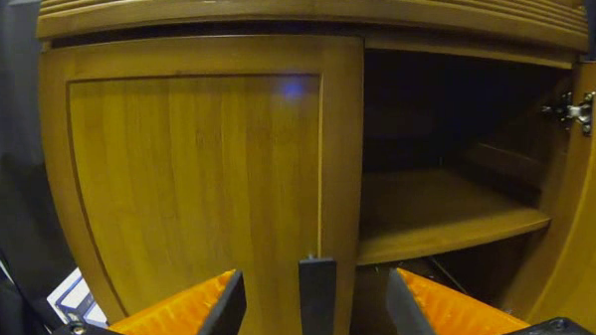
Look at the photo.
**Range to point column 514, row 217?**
31.0 centimeters

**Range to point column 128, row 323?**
9.4 centimeters

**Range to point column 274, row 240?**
25.7 centimeters

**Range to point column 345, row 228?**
25.7 centimeters

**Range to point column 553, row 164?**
28.7 centimeters

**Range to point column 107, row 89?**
20.2 centimeters

